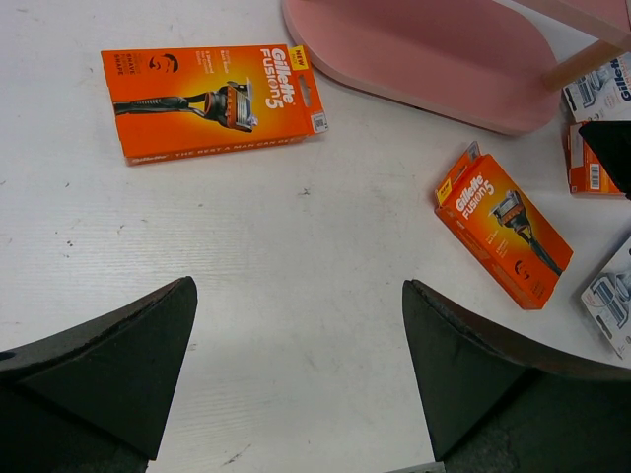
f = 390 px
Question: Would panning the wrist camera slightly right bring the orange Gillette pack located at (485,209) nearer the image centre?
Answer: Yes

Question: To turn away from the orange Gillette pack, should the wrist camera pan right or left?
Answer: Left

